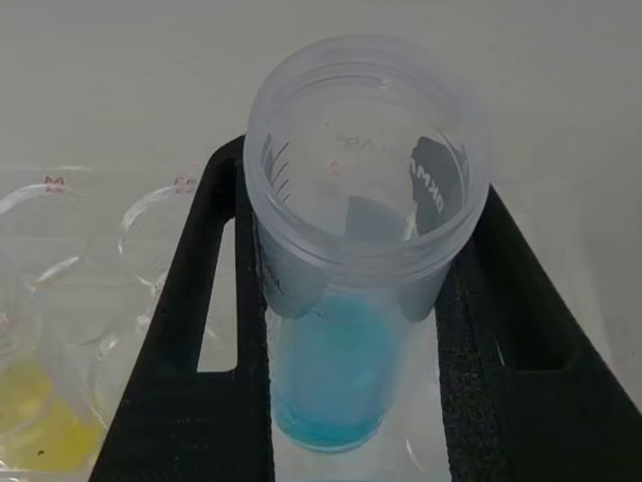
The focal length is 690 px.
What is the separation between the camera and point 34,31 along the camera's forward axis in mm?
329

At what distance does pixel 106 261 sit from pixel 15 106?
99mm

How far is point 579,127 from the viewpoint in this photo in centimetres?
30.7

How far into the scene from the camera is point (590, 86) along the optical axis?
0.321m

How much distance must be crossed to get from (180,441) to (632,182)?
26.6cm

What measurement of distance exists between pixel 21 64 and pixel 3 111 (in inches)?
1.20

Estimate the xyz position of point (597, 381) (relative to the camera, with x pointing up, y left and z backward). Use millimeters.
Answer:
(-15, -30, -79)

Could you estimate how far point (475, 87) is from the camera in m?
0.318

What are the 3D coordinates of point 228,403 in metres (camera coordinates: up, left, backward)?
(-0.018, 0.010, -0.077)

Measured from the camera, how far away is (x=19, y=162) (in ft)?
0.937

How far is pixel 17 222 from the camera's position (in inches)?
10.55

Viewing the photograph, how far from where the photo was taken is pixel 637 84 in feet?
1.059

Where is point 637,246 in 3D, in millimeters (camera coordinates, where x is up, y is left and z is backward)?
(-2, -122, -274)

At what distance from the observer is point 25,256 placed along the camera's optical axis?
26.0cm

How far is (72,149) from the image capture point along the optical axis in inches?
11.42

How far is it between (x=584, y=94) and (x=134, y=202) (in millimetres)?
208

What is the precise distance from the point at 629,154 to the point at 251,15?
0.188 meters

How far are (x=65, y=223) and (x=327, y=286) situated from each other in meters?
0.197
